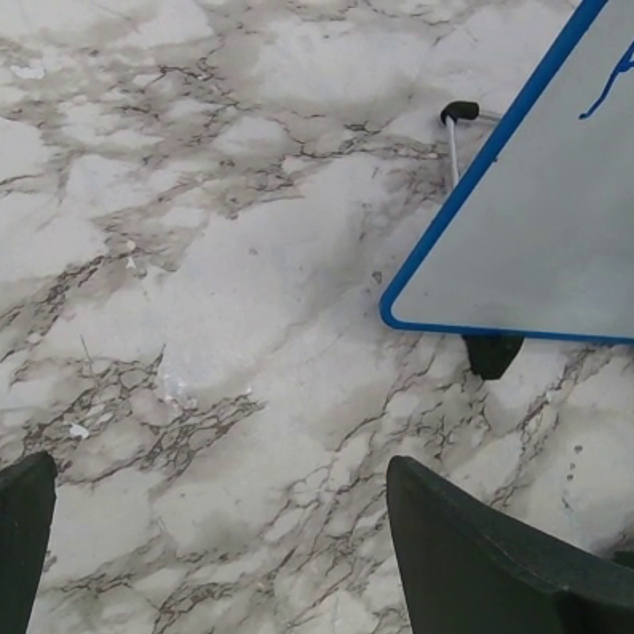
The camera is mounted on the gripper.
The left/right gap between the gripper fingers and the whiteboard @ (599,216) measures 16.8 cm to the right.
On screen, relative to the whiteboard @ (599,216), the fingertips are lower.
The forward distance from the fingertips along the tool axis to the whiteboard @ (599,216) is 16.2 cm.
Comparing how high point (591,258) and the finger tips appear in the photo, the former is higher.
